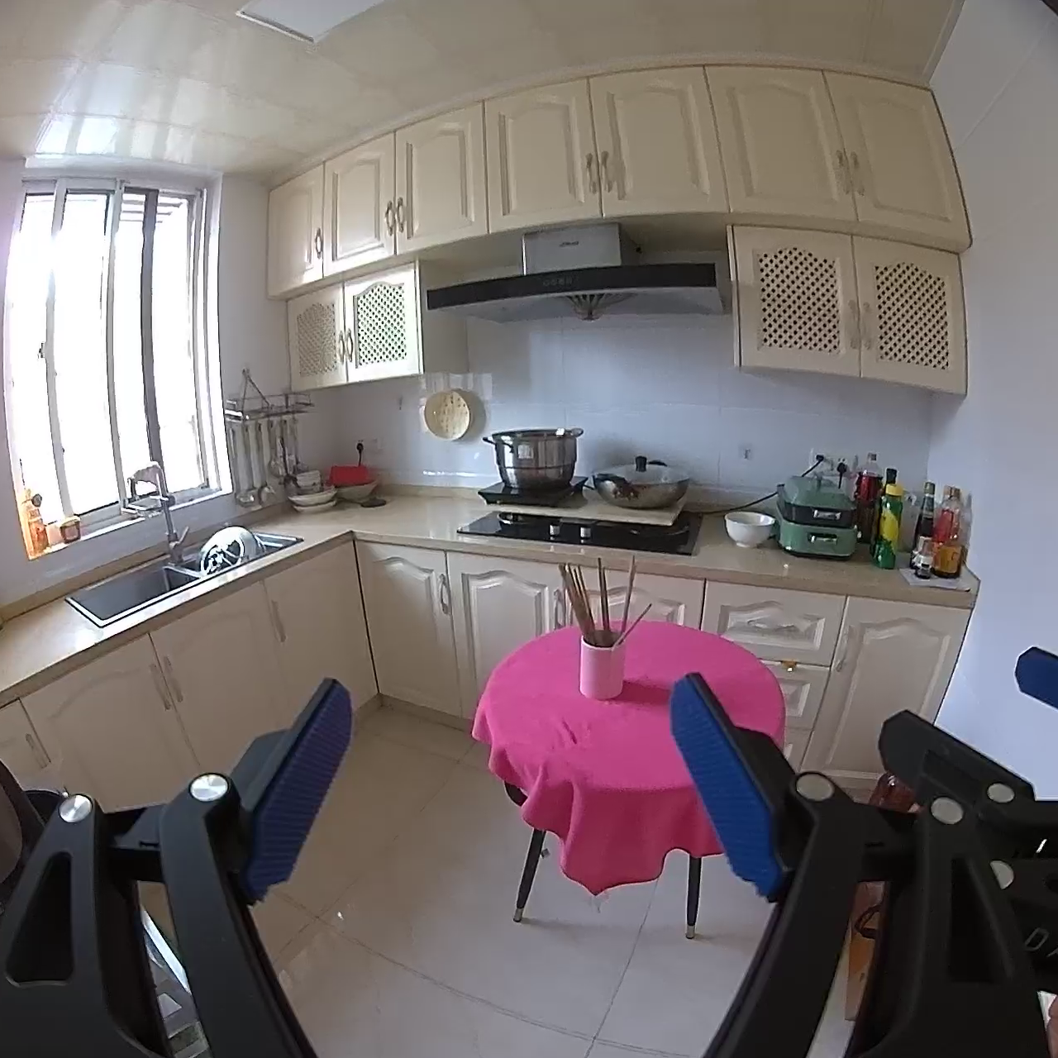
Query: I need the pot at [534, 459] at the bowl at [750, 530]. Do I move it left or right in the picture?
Result: right
Query: Is the pot at [534, 459] narrow enough relative to a 100 mm gripper opening? Return a boolean.
Result: false
Query: In the wrist camera's frame, what's the left/right, up/down and forward/back translation from the cup at [602, 664] to the pot at [534, 459]? [mm] A rough figure will do.
Result: 82 mm to the left, 492 mm up, 745 mm forward
Query: How does the magenta cloth at [598, 769] compare with the bowl at [750, 530] in distance from the camera? Answer closer or farther.
Result: closer
